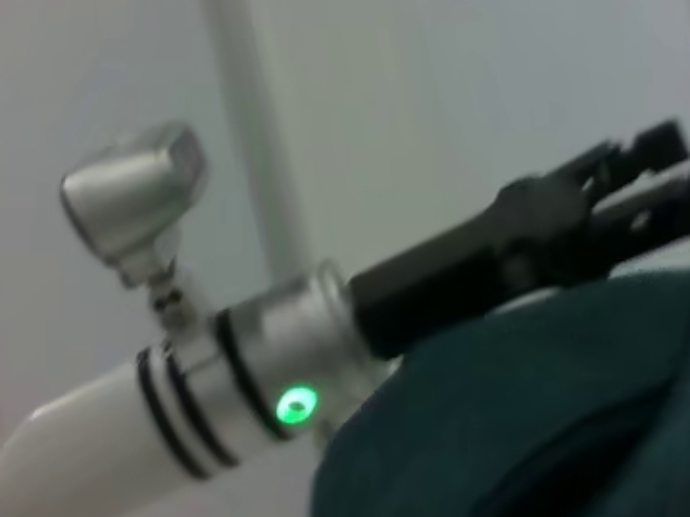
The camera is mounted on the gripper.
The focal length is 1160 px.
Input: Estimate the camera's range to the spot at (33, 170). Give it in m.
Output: 1.20 metres
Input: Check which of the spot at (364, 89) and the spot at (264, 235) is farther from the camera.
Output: the spot at (264, 235)
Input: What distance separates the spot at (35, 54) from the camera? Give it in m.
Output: 1.23 metres
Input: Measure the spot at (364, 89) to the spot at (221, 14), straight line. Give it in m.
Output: 0.28 metres
